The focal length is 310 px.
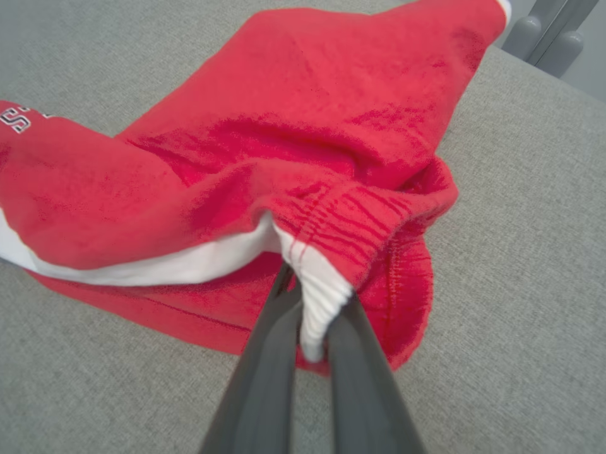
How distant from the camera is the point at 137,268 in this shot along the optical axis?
5.29 inches

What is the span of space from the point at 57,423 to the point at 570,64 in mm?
683

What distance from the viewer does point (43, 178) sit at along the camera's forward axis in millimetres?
151

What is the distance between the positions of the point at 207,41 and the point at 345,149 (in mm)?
171

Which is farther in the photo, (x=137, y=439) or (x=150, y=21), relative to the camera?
(x=150, y=21)

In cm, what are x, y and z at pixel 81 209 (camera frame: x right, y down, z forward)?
(-10.7, -0.8, 14.5)

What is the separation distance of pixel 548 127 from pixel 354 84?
15.3 centimetres

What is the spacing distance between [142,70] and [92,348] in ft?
0.614

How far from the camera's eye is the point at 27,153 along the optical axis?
153 millimetres

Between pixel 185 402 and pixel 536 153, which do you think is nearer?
pixel 185 402

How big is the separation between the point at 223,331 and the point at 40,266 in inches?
3.87

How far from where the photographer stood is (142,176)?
0.489 ft

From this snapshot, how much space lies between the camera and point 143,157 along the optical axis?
6.08 inches

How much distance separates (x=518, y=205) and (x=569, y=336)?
0.231ft

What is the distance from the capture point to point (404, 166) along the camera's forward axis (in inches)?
5.13

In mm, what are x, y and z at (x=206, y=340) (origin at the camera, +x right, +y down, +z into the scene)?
(-46, 54, 145)

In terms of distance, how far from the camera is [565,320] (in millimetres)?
147

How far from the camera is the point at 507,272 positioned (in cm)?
15.6

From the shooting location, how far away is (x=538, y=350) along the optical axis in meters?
0.141

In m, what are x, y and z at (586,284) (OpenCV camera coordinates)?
(0.144, 0.029, 0.154)

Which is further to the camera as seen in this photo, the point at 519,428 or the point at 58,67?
the point at 58,67

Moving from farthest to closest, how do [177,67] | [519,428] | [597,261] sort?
[177,67]
[597,261]
[519,428]

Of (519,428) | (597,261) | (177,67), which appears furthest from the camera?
(177,67)
